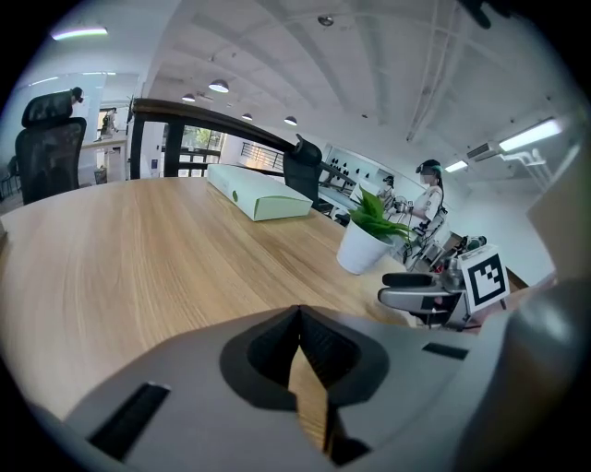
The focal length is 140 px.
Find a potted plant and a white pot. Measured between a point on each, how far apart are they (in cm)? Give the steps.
Potted plant: at (370, 235), depth ≈ 23.5 cm
White pot: at (360, 251), depth ≈ 25.5 cm
Offset in the image plane ≈ 3.2 cm
Depth offset = 25.5 - 23.5 = 2.0 cm
Straight-line distance = √(offset in the image plane² + depth offset²) = √(3.2² + 2.0²) = 3.8 cm
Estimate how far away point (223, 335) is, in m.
0.061
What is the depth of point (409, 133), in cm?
314.2
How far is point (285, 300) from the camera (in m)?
0.176
